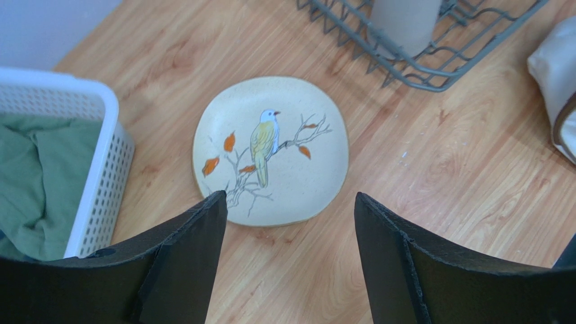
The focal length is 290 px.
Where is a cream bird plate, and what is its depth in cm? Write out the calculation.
Location: (271, 149)
Opposite edges: (192, 151), (348, 151)
Size in pixels = 348 - 192 = 156 px
Physical size ≈ 19.6 cm
Distance from the camera = focal length × physical size / size in pixels = 290 × 19.6 / 156 = 36.4 cm
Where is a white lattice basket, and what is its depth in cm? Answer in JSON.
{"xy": [101, 169], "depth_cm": 29.3}
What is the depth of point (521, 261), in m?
0.342
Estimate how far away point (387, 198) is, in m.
0.368
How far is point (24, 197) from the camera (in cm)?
34.0
